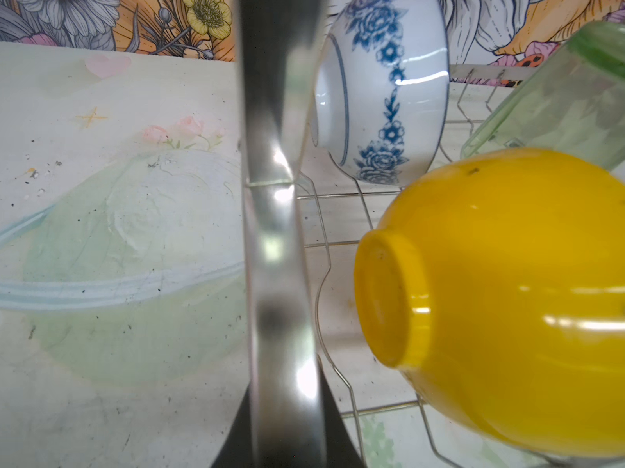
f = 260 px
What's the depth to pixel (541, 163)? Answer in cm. 9.1
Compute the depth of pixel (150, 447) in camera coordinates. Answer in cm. 14.4
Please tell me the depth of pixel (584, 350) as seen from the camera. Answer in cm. 7.1
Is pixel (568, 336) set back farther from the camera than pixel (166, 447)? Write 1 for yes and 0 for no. 0
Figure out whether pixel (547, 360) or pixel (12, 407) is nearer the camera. pixel (547, 360)
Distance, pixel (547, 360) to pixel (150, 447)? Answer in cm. 18.6
